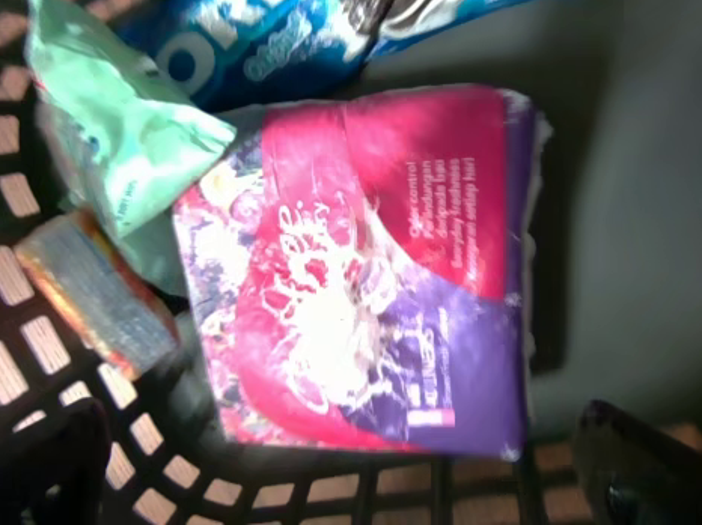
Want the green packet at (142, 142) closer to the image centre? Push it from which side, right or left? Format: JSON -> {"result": "left"}
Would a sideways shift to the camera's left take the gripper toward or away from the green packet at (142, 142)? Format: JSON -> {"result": "toward"}
